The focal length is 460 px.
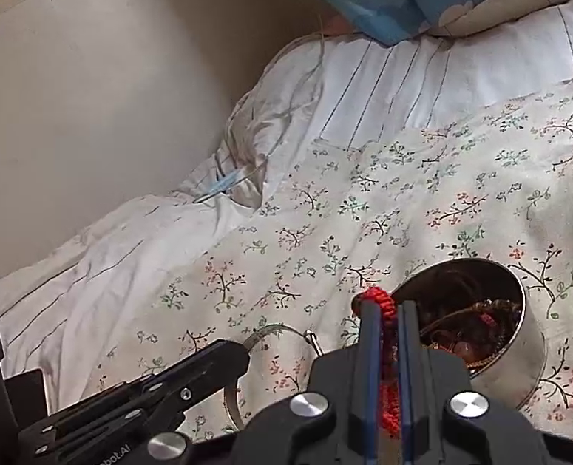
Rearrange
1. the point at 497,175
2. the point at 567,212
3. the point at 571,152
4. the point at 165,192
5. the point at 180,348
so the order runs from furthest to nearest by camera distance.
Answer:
the point at 165,192 → the point at 180,348 → the point at 497,175 → the point at 571,152 → the point at 567,212

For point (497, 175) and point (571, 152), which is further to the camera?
point (497, 175)

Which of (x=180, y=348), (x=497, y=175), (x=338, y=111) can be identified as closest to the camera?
(x=497, y=175)

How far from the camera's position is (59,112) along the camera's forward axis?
2.773 feet

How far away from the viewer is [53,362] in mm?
473

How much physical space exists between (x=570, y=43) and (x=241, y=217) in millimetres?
559

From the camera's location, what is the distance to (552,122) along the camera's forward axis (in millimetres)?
406

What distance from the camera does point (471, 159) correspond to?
44.0 cm

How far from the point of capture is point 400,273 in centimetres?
37.4

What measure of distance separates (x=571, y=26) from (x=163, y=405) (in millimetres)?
713

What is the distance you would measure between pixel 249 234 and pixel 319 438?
0.535m

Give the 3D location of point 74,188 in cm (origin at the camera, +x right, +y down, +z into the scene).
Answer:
(-43.9, -8.2, 85.6)

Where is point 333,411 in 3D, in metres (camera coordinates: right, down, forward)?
(0.008, 0.033, 0.081)

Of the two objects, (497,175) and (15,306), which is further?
(15,306)

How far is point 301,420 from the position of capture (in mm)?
78

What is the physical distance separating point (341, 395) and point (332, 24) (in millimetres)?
1063

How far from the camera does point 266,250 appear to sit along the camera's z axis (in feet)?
1.920

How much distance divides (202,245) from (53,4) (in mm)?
702

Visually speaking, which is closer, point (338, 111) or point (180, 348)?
point (180, 348)

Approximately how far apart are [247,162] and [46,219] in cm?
42.6

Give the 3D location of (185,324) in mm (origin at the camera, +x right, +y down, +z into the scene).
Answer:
(-119, 104, 510)

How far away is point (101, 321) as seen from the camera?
0.513 m

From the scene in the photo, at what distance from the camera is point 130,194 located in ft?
3.033
